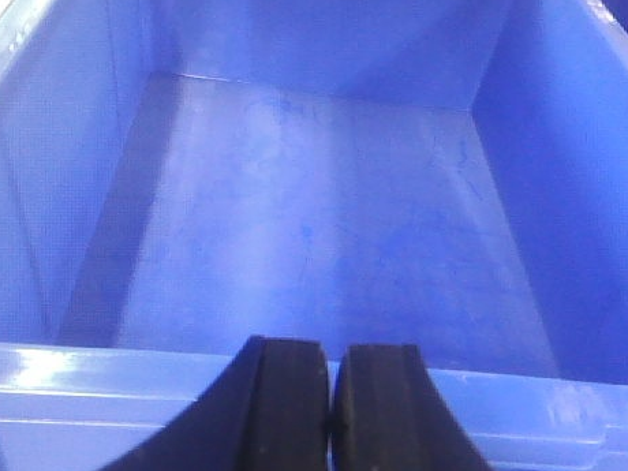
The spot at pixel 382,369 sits 11 cm from the camera.
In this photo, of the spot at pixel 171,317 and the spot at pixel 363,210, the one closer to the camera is the spot at pixel 171,317.
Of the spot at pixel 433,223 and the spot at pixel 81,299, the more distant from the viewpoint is the spot at pixel 433,223.
